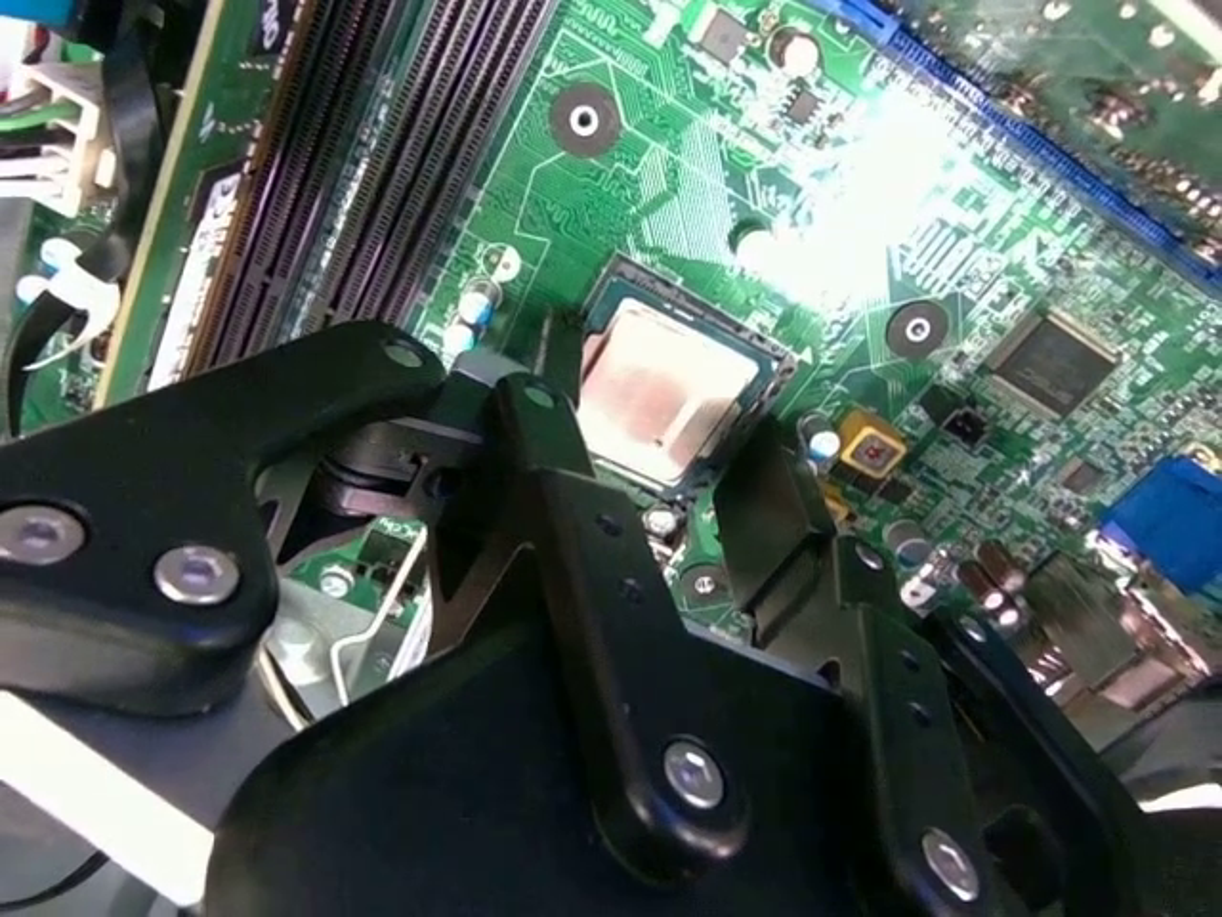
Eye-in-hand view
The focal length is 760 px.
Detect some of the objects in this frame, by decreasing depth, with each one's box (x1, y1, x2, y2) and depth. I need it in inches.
1. green motherboard: [99, 0, 1222, 638], 5.5 in
2. white cable connector: [0, 61, 116, 218], 4.4 in
3. green RAM module: [97, 0, 298, 405], 4.0 in

